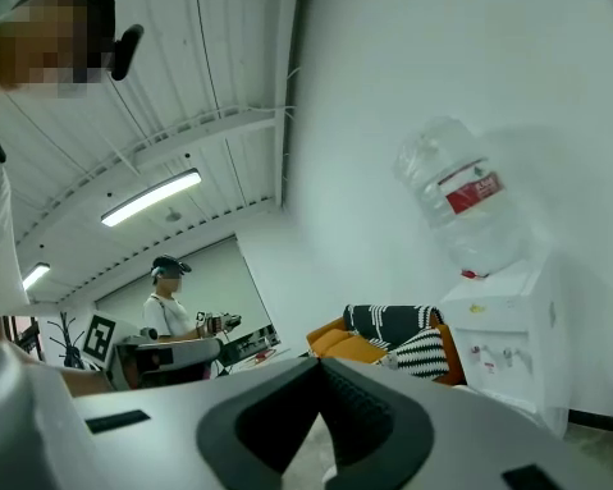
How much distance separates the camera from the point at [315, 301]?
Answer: 3.186 meters
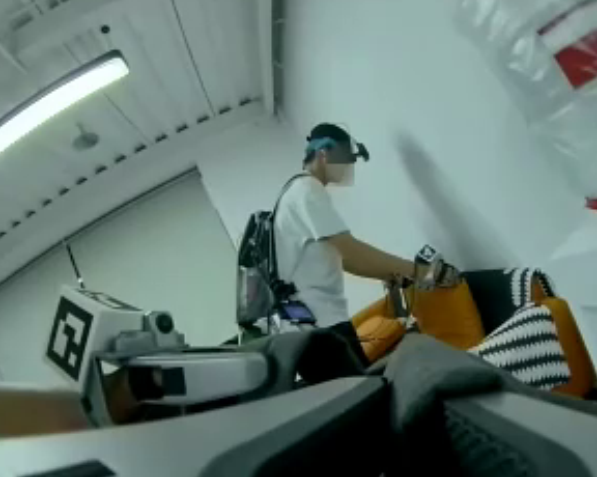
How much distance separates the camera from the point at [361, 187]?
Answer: 2.213 meters
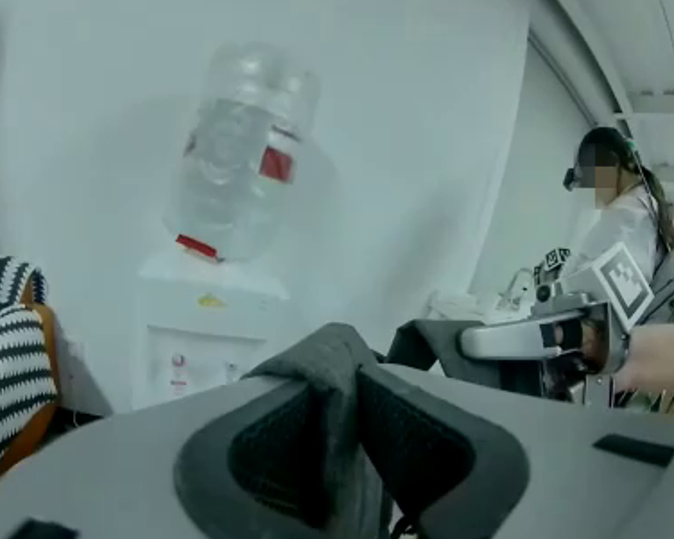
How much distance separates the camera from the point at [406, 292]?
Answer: 1.128 meters
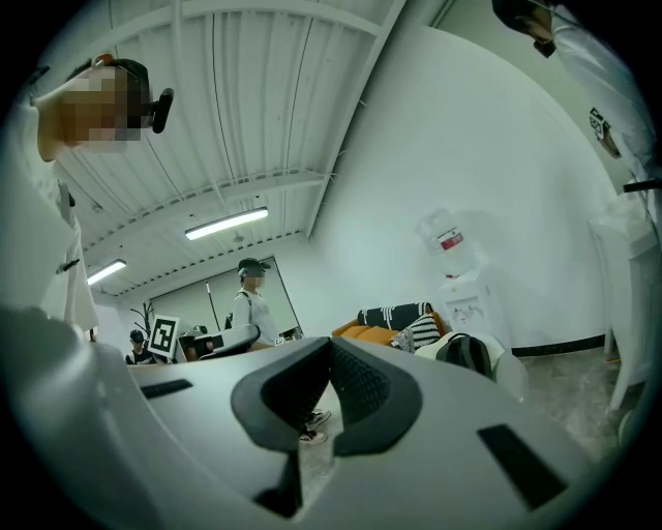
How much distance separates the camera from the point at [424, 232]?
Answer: 0.999 meters
